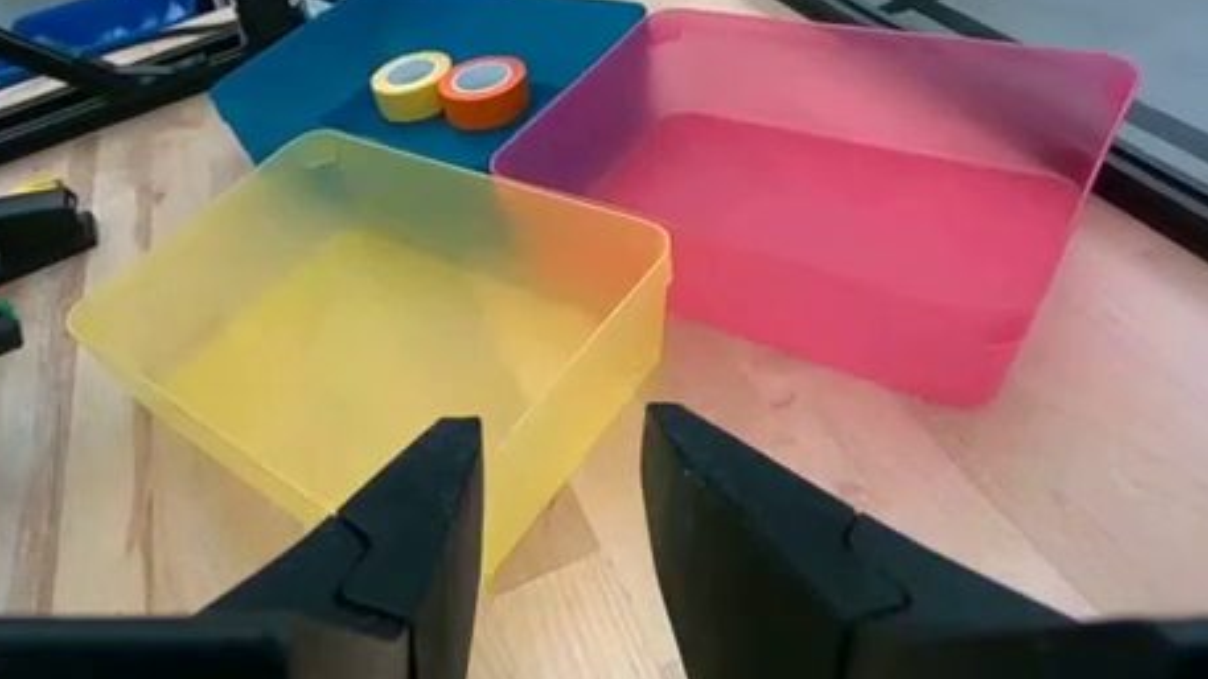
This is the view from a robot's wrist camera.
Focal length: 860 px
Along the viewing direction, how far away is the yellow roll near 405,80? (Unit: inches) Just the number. 24.5
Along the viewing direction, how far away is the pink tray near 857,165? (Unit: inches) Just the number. 18.8
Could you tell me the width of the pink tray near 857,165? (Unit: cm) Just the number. 25.4
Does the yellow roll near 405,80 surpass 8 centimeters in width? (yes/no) No
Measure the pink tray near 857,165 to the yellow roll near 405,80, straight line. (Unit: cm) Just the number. 31.3
